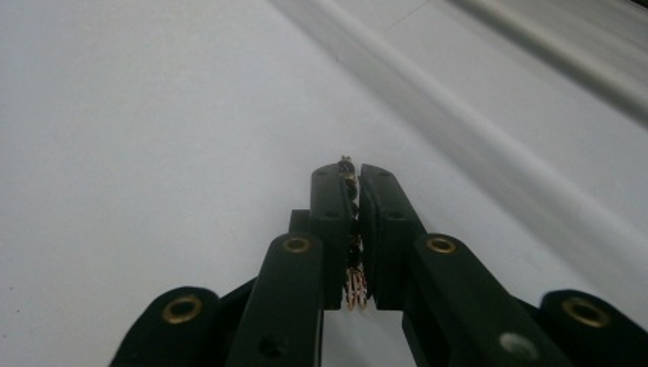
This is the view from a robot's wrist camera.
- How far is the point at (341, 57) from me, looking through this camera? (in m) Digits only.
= 0.161
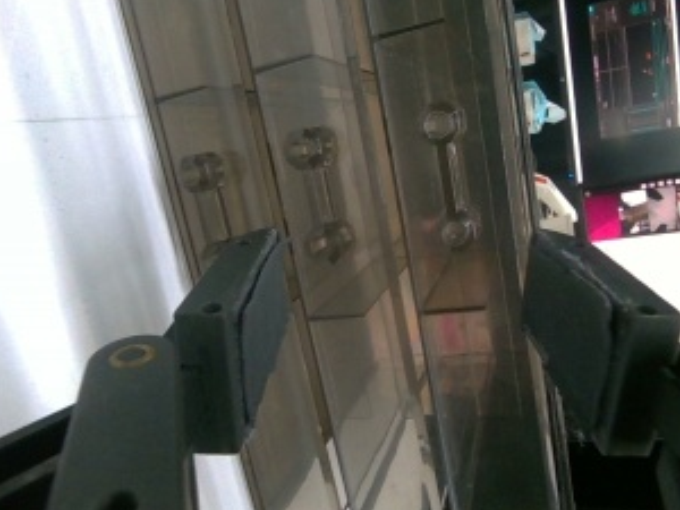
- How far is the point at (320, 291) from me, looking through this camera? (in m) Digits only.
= 0.140
